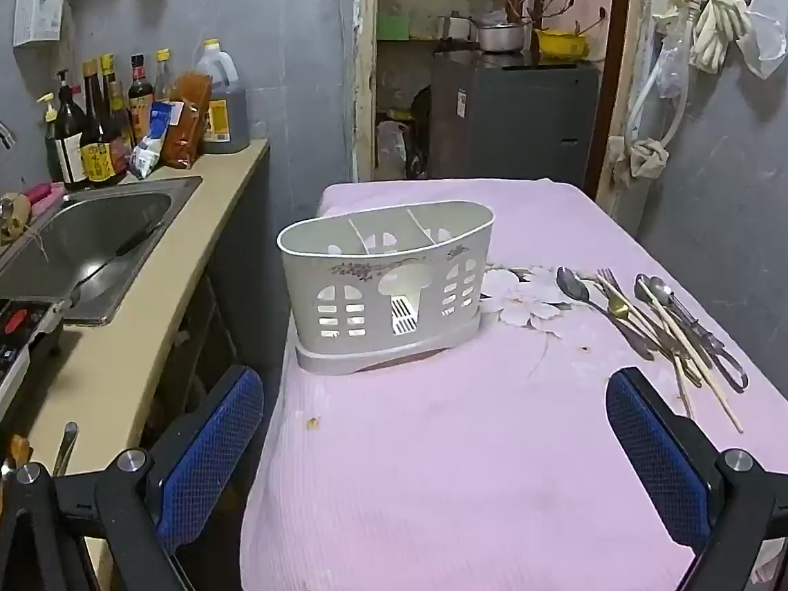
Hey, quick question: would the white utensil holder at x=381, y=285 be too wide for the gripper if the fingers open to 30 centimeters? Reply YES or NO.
NO.
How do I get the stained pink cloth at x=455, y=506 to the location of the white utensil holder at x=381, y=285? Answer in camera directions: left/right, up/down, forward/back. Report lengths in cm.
Left by 5.6 centimeters; up by 15.4 centimeters; forward by 7.0 centimeters.
